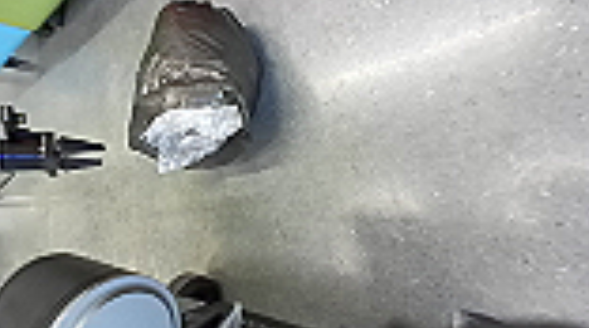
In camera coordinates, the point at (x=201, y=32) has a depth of 642 millimetres.
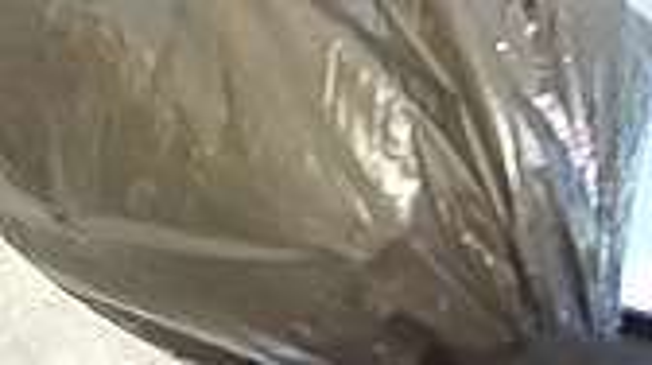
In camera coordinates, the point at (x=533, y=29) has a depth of 121 millimetres.
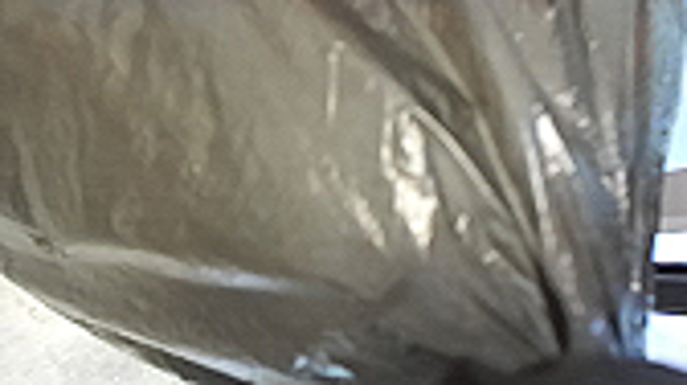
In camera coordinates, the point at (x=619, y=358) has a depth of 115 millimetres.
